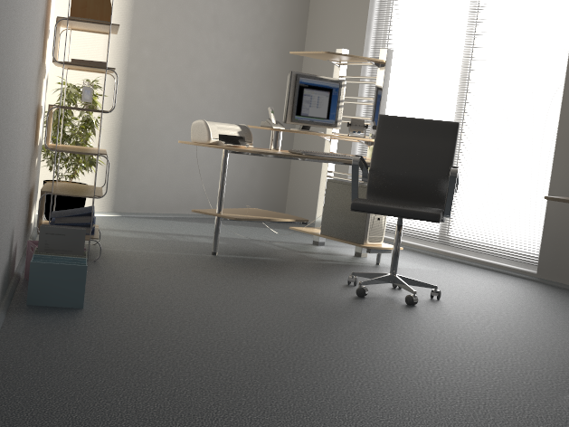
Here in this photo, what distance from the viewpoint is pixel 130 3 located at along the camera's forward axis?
6.57m

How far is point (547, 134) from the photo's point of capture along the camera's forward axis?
19.6 ft

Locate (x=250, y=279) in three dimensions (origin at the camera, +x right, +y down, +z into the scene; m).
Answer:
(-0.20, 0.38, 4.69)

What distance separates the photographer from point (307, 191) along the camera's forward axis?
25.6 ft

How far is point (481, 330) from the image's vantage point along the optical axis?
4.09 meters

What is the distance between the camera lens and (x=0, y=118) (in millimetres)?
2598

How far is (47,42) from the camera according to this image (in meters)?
4.88

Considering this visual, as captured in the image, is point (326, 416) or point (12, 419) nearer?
point (12, 419)

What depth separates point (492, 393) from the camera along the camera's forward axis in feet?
9.99

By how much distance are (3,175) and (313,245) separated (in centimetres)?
378

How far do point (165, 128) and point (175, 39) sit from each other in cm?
78

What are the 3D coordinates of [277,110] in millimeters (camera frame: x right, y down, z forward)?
(-72, -997, 7776)

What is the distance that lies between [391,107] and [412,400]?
15.1 ft

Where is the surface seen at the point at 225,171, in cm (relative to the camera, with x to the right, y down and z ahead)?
(-39, -28, 531)

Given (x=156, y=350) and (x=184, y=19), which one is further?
(x=184, y=19)

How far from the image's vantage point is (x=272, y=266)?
205 inches

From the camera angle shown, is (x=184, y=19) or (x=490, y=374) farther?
(x=184, y=19)

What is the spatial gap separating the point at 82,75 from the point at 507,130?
3.37 meters

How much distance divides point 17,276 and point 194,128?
1.90 meters

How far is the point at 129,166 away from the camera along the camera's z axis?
6.80m

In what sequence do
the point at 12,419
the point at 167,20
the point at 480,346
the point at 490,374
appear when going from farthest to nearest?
the point at 167,20 > the point at 480,346 > the point at 490,374 > the point at 12,419

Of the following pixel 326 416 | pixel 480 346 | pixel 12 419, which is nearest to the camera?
pixel 12 419

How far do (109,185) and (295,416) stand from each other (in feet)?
14.8
